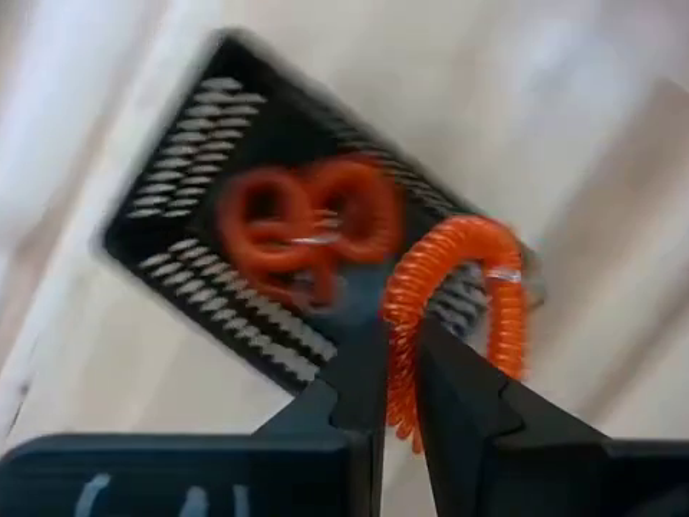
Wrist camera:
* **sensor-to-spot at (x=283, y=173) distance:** 22.3 centimeters
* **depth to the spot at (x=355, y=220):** 22.7 centimeters
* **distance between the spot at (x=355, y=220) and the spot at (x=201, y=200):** 8.4 centimeters
